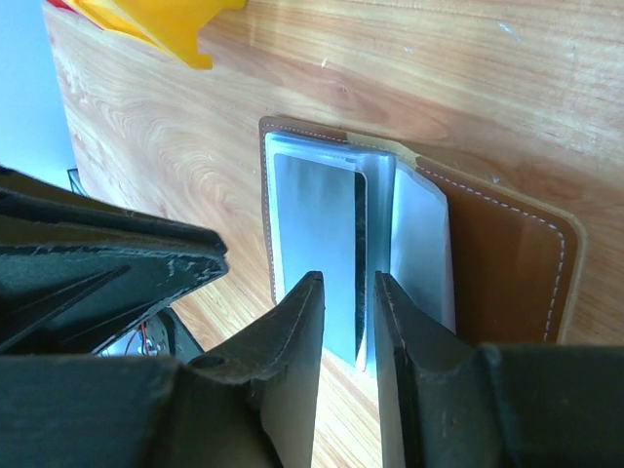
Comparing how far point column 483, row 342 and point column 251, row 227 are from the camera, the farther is point column 251, row 227.
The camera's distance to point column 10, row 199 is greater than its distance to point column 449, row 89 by 1 in.
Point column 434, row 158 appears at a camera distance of 5 in.
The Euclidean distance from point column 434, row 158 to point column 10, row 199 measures 5 in.
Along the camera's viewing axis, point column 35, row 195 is 6 in out.
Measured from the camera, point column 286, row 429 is 3 in away.
